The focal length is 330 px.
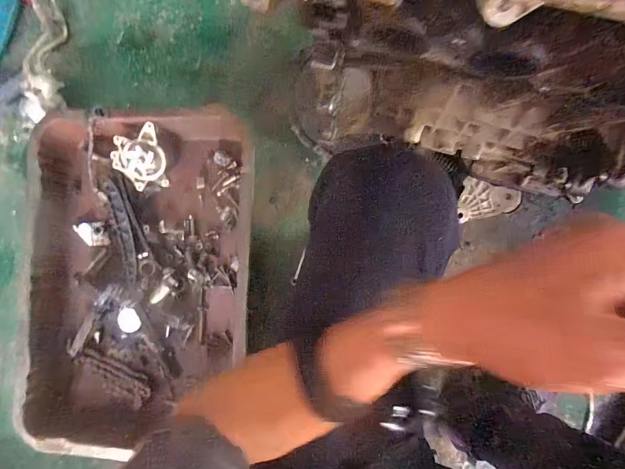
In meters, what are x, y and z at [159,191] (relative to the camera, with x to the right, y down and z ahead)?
(-0.318, -0.089, 0.685)

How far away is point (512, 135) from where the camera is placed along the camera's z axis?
413 millimetres

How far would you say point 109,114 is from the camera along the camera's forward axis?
600 mm

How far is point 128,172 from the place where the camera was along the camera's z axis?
0.63 metres

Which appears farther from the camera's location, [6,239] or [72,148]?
[6,239]

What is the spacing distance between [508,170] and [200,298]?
0.61m

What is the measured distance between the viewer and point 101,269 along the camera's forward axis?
67.4 centimetres

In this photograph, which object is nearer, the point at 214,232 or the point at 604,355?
the point at 604,355

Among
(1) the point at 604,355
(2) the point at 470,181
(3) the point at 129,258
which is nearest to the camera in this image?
(1) the point at 604,355

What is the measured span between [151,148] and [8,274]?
1.503 feet

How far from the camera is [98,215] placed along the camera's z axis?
2.275 ft

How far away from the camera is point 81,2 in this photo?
27.97 inches

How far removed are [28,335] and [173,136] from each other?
0.47 metres

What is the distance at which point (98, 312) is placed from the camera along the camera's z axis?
667mm

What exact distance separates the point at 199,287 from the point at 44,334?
0.30 m

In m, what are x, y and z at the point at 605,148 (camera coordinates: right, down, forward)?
(0.309, -0.090, 0.343)

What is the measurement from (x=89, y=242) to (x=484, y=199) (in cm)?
79.5

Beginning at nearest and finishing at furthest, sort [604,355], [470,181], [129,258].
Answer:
[604,355], [470,181], [129,258]

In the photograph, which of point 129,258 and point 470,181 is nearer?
point 470,181

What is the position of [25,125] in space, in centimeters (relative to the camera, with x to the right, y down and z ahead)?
(-58.7, -22.4, 67.7)

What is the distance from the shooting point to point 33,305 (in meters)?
0.63

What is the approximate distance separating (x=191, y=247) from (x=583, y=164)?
649 mm

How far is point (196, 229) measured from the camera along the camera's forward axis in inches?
26.99
